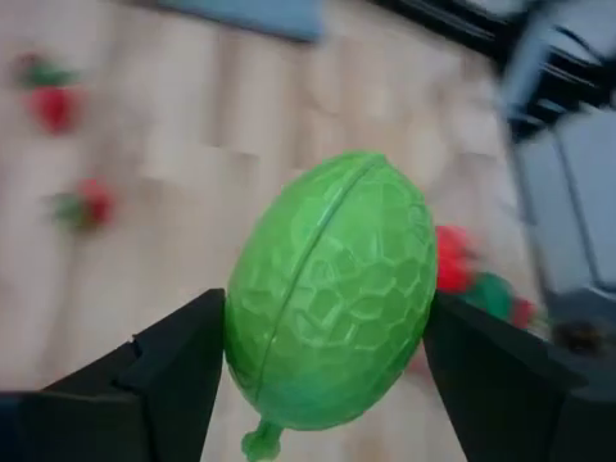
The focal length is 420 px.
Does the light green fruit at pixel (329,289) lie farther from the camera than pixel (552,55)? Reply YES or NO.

NO

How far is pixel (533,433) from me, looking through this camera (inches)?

Roughly 2.6 in

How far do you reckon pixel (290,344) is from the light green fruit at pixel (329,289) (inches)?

Roughly 0.6 in

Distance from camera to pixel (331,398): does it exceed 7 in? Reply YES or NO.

NO

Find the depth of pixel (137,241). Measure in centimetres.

Roughly 30.3 cm

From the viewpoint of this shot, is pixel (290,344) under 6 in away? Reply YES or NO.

YES

